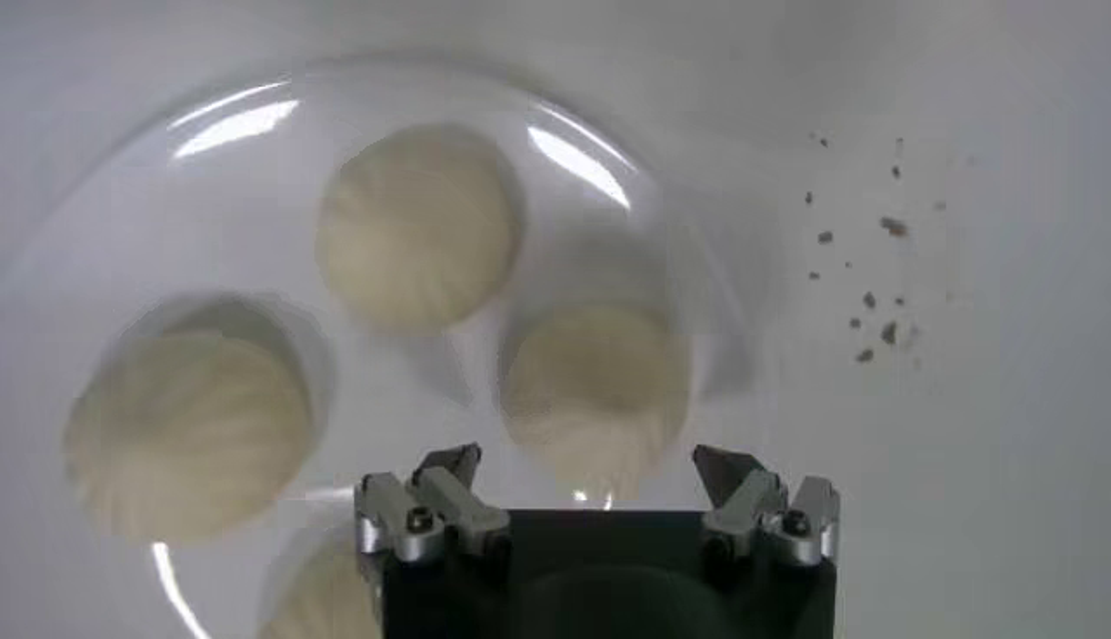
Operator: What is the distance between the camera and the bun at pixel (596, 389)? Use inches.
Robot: About 10.4 inches from the camera.
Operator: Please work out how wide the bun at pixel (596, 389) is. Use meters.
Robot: That'd be about 0.086 meters.
